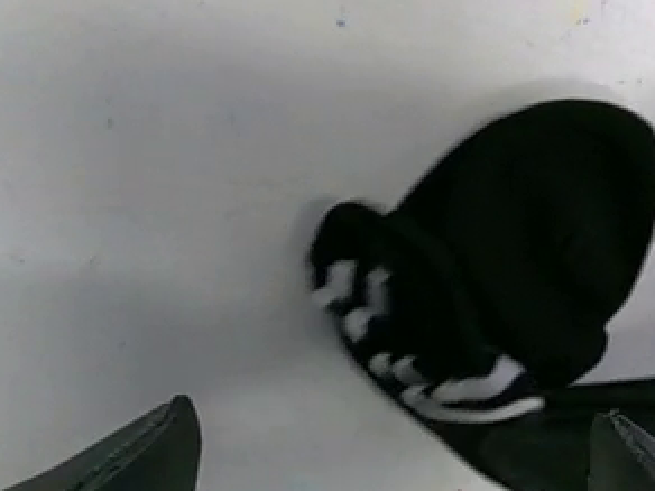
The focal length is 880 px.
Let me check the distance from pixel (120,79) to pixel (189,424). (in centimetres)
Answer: The actual distance between pixel (120,79) and pixel (189,424) is close to 7.3 centimetres.
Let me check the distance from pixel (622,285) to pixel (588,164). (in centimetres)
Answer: The actual distance between pixel (622,285) and pixel (588,164) is close to 4.1 centimetres.
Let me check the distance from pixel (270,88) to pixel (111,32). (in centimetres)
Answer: The actual distance between pixel (270,88) and pixel (111,32) is close to 3.4 centimetres.
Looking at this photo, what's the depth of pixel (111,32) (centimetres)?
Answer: The distance between the lens and pixel (111,32) is 17.8 centimetres.
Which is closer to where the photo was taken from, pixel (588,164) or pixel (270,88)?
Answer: Comparing how far pixel (588,164) and pixel (270,88) are from the camera, the nearer is pixel (270,88).
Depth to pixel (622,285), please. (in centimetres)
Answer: The estimated depth of pixel (622,285) from the camera is 24.7 centimetres.
